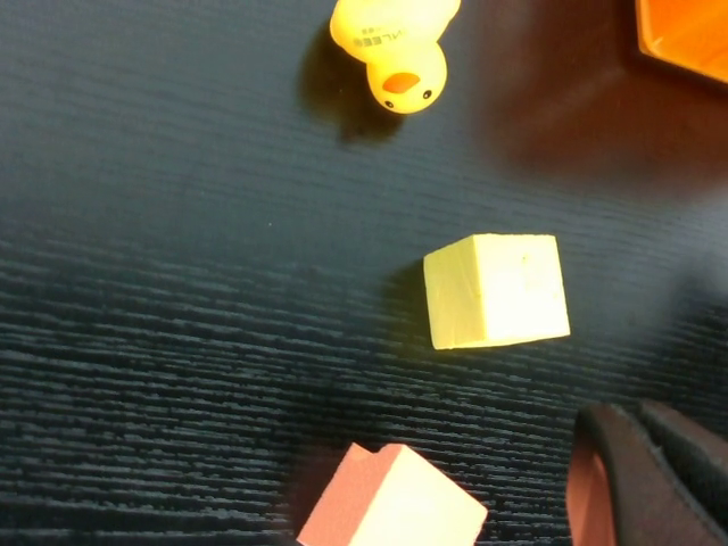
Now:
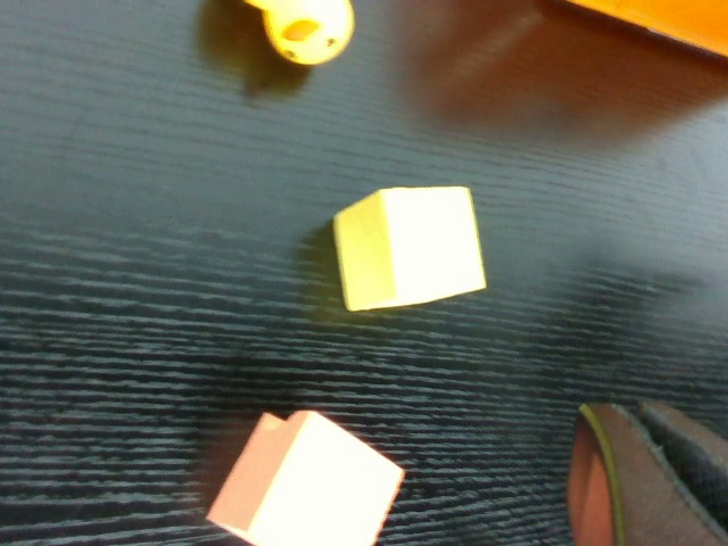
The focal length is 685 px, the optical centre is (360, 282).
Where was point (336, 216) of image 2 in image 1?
[426, 258]
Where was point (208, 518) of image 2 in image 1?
[298, 540]
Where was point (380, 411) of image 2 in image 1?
[461, 450]
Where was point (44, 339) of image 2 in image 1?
[160, 359]
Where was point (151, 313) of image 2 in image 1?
[253, 341]
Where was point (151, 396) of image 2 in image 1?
[251, 419]
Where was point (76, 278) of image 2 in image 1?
[189, 304]
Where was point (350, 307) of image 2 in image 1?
[436, 346]
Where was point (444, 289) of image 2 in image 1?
[531, 332]
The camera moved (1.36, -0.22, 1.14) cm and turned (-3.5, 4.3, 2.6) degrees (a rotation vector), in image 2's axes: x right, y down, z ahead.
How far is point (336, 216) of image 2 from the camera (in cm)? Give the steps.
Match in image 1: (426, 258)
Lens distortion: small
With the camera's turn undone = (426, 258) rotated by (3.5, -4.3, -2.6) degrees = (372, 214)
Disparity in x = 372 - 336 = 36 px
Pixels from centre = 372 - 360 = 12 px
Depth = (focal length · move right - pixels from centre · move ahead) / disparity = (685 · 1.36 - 12 · 1.14) / 36 = (931.6 - 13.68) / 36 = 917.92 / 36 = 25.5 cm
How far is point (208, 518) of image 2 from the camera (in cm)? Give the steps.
Match in image 1: (298, 540)
Lens distortion: small
With the camera's turn undone = (298, 540) rotated by (3.5, -4.3, -2.6) degrees = (258, 499)
Disparity in x = 258 - 208 = 50 px
Pixels from centre = 258 - 360 = -102 px
Depth = (focal length · move right - pixels from centre · move ahead) / disparity = (685 · 1.36 - (-102) · 1.14) / 50 = (931.6 - (-116.28)) / 50 = 1047.88 / 50 = 21.0 cm
